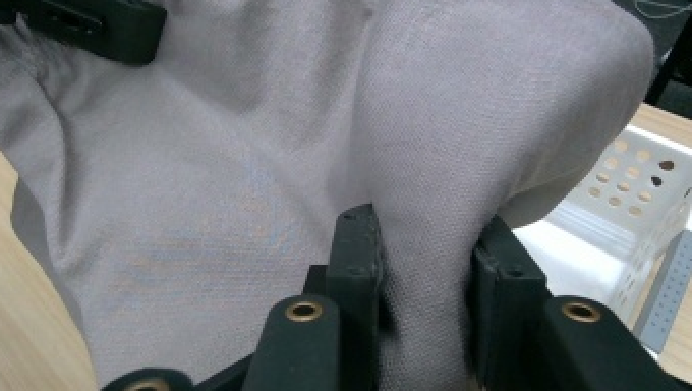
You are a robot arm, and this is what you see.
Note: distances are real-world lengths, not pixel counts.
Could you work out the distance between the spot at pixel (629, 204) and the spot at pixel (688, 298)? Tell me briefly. roughly 74mm
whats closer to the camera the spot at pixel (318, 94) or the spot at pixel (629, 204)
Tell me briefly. The spot at pixel (318, 94) is closer to the camera.
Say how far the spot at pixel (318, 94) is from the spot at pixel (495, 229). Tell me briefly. Just about 101mm.
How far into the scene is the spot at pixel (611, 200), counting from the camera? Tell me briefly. Looks like 314mm.
